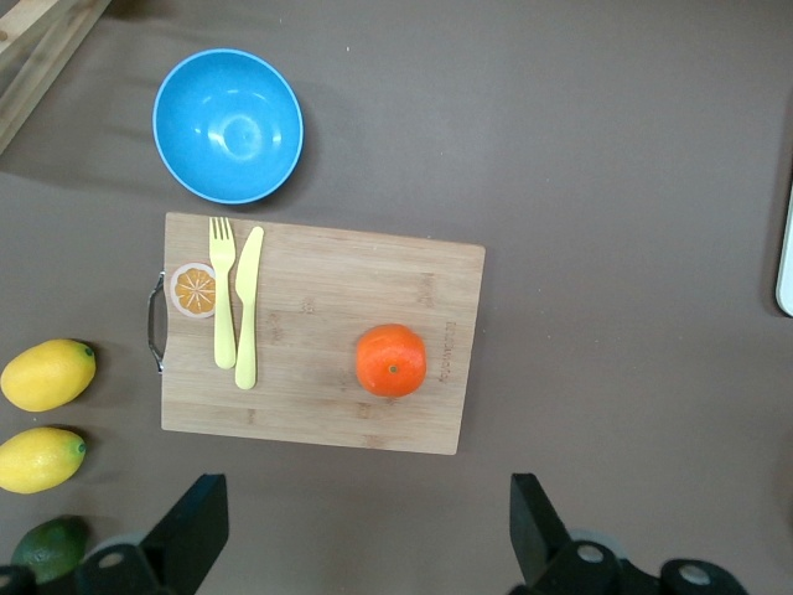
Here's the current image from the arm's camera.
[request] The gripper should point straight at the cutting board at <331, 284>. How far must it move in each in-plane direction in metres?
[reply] left by 0.063 meters, up by 0.051 meters
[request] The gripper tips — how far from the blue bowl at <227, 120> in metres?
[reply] 0.419 meters
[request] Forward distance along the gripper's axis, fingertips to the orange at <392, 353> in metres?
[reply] 0.297 meters
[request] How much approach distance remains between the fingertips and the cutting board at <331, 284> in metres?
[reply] 0.346 meters
